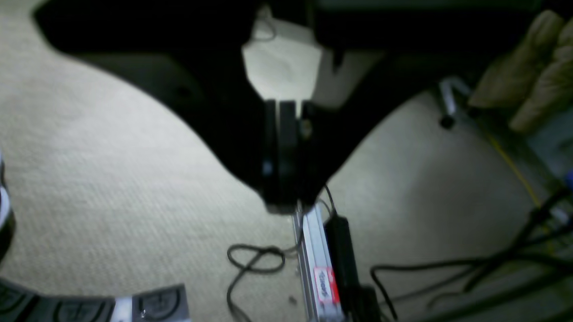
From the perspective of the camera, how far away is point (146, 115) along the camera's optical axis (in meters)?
0.817

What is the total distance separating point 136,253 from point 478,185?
1.365 meters

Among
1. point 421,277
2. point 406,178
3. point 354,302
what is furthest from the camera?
point 406,178

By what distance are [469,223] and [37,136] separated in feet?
4.508

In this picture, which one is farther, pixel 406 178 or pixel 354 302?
pixel 406 178

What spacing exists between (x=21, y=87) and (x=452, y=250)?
136.8cm

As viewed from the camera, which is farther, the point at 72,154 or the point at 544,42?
the point at 544,42

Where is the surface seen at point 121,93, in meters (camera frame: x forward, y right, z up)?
(0.840, -0.509, 0.207)

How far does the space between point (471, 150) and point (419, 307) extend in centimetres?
106.0

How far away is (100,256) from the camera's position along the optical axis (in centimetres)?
53.3

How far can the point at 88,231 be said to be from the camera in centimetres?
55.5

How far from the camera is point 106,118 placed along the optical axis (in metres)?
0.759

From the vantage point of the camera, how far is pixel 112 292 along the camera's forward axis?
50.0cm

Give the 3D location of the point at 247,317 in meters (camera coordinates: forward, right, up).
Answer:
(0.553, -0.080, -0.323)

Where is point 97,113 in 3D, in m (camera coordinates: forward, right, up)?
(0.760, -0.527, 0.132)

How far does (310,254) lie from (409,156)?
2.598ft

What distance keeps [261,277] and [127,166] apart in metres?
0.437

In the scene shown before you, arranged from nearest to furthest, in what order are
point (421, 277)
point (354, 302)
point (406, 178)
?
point (354, 302)
point (421, 277)
point (406, 178)

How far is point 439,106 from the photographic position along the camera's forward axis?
1716 millimetres

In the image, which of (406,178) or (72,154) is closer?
(72,154)

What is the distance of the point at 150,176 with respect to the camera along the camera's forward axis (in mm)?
688

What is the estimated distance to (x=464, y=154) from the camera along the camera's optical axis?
4.593 feet

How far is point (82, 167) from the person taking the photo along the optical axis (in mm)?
642
